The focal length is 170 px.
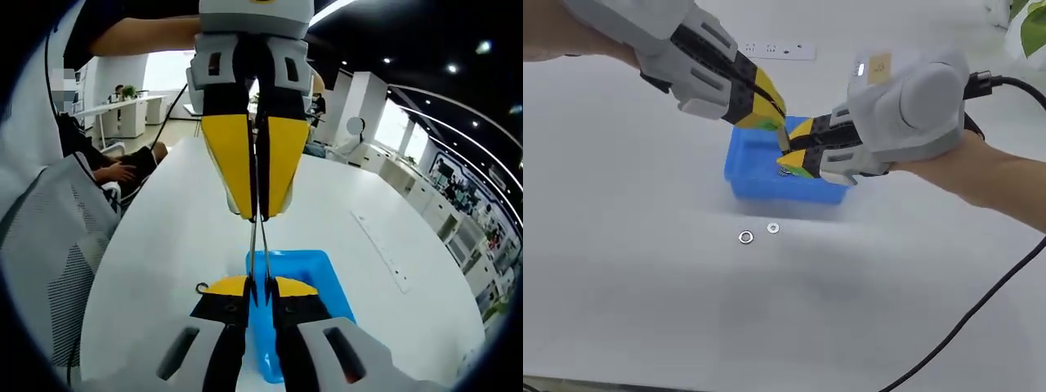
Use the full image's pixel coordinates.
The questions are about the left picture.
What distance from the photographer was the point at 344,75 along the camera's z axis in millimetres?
3364

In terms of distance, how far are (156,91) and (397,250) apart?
5.113m

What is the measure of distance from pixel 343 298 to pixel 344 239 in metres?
0.202

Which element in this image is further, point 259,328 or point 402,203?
point 402,203

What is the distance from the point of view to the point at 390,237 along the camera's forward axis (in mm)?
408

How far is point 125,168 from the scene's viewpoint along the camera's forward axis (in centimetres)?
62.2

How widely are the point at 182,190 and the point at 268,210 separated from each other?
357 mm

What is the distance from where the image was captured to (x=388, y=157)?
2414 mm

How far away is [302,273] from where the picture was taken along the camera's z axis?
10.22 inches

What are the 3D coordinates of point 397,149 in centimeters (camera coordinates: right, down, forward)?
(430.8, -161.4, 416.5)

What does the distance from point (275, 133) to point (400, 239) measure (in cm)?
57.5

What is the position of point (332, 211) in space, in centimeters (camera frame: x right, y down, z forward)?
(19.5, 3.1, 45.2)

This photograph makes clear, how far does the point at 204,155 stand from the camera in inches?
22.06

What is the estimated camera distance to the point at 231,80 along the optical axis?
0.244 ft

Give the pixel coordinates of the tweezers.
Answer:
(266, 248)

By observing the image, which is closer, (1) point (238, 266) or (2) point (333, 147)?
(1) point (238, 266)

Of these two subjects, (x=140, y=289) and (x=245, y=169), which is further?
(x=140, y=289)

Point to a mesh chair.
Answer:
[49, 245]

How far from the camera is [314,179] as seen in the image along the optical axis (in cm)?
60.2
